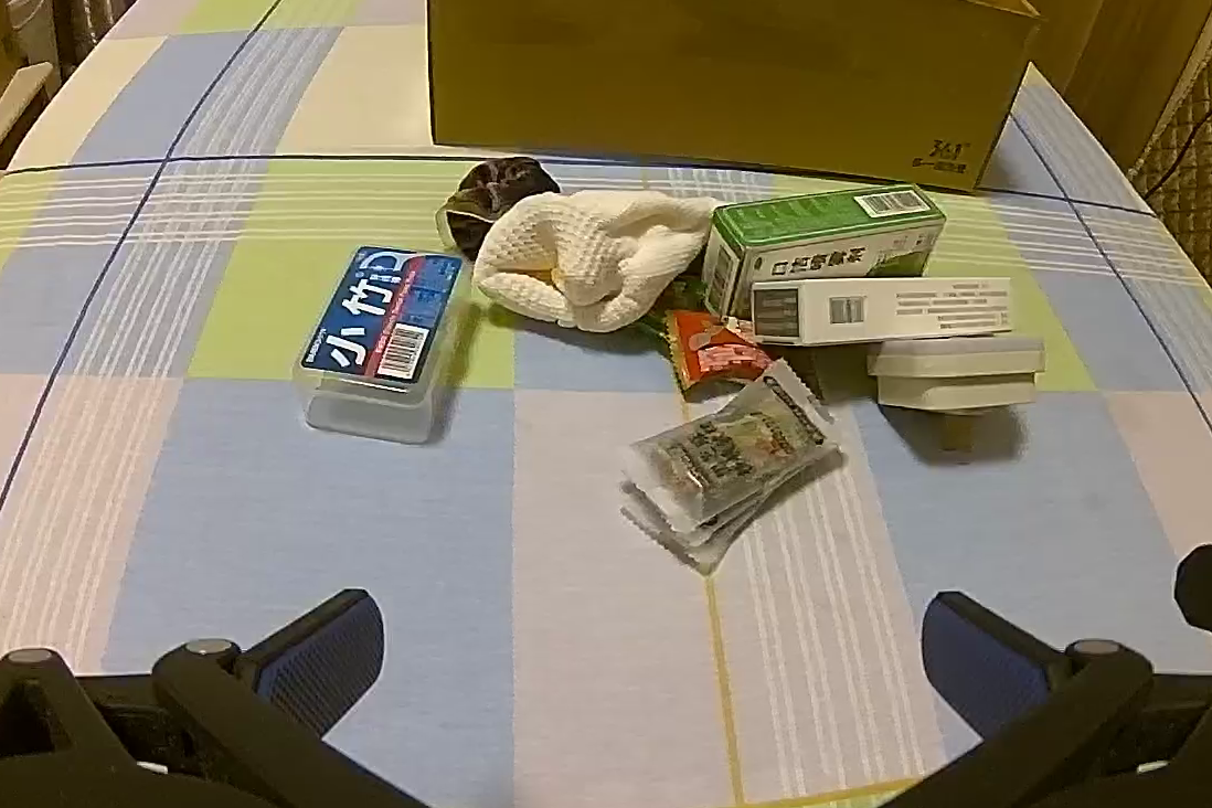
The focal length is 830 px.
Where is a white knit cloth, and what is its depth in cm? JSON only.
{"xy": [586, 257], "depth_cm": 32.8}
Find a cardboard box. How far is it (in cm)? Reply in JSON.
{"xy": [617, 3], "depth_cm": 38.3}
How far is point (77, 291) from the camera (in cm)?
34.2
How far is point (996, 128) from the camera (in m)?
0.45
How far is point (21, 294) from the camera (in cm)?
33.5
